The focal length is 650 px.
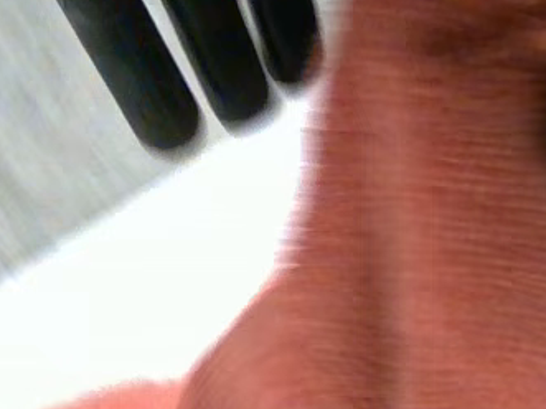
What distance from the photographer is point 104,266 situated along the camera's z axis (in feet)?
1.886

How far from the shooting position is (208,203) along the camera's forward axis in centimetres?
61.2

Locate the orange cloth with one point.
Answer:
(518, 342)

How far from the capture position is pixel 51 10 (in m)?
0.645

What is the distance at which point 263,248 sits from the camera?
46.2cm

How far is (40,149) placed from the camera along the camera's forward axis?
25.59 inches

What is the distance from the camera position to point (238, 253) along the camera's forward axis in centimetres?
47.5

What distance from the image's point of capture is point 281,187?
0.561 meters

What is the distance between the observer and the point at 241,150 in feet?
2.405
